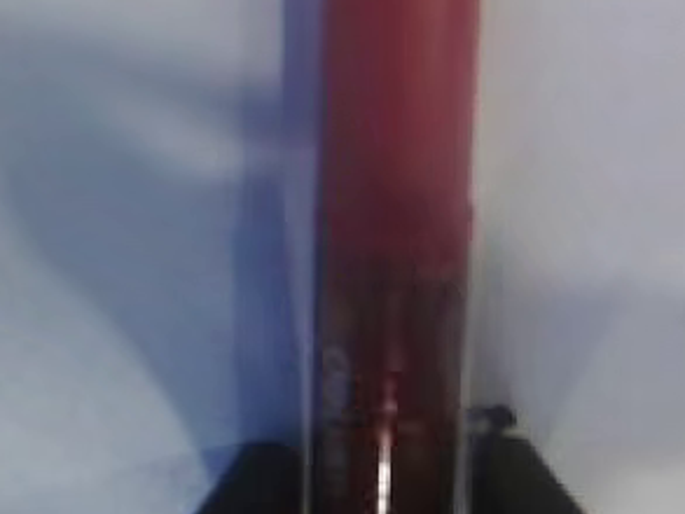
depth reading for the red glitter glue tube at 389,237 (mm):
89
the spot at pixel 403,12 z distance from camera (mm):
83
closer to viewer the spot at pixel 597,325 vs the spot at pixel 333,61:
spot at pixel 333,61
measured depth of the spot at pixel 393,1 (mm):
82
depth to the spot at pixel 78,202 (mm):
99
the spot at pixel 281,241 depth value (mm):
103
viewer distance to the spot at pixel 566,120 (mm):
100
